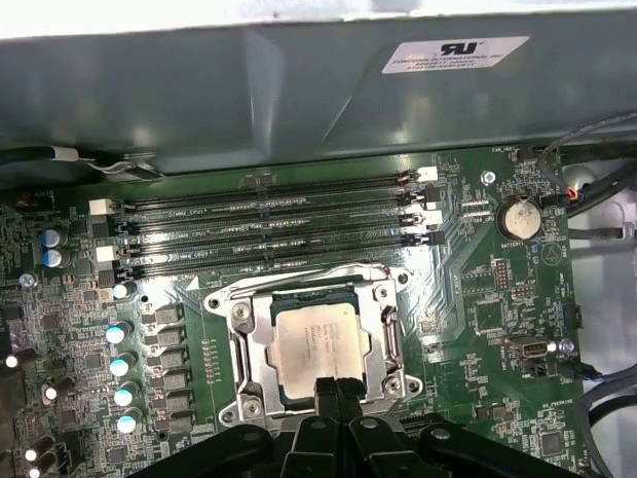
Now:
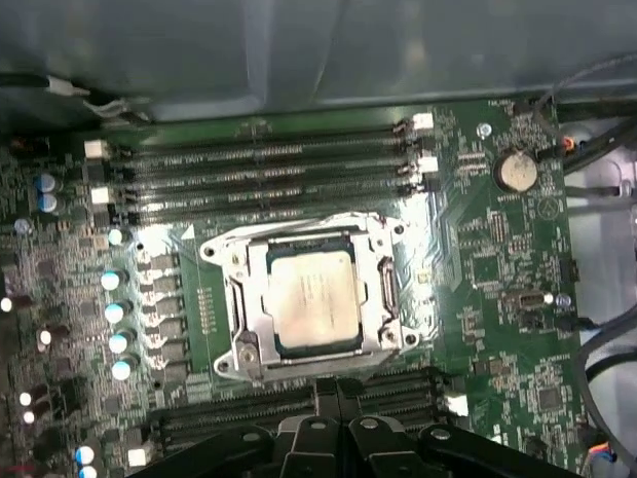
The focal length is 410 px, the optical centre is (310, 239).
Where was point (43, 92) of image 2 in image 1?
[49, 160]
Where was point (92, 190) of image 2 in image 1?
[97, 247]
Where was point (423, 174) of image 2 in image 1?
[428, 226]
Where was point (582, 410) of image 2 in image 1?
[584, 455]
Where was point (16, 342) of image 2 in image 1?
[22, 396]
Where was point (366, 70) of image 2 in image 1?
[371, 131]
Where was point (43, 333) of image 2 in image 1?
[48, 390]
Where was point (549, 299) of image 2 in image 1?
[552, 348]
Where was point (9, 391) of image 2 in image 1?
[14, 444]
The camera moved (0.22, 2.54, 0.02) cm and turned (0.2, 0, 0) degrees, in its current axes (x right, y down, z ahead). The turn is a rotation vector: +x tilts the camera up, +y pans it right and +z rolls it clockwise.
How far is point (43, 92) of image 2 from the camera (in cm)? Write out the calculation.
Same point in image 1: (49, 160)
Lens distortion: small
Without the rotation = (49, 160) rotated by (-0.2, 0, 0) degrees = (49, 161)
Disparity in y = 161 - 92 = 69 px
Pixels from centre = 161 - 239 = -78 px
Depth = (focal length * move down - pixels from centre * move ahead) / disparity = (410 * 2.54 - (-78) * 0.02) / 69 = (1041.4 - (-1.56)) / 69 = 1042.96 / 69 = 15.1 cm
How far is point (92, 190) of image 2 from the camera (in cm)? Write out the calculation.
Same point in image 1: (97, 247)
Lens distortion: small
Without the rotation = (97, 247) rotated by (-0.2, 0, 0) degrees = (97, 248)
Disparity in y = 248 - 190 = 58 px
Pixels from centre = 248 - 239 = 9 px
Depth = (focal length * move down - pixels from centre * move ahead) / disparity = (410 * 2.54 - 9 * 0.02) / 58 = (1041.4 - 0.18) / 58 = 1041.22 / 58 = 18.0 cm
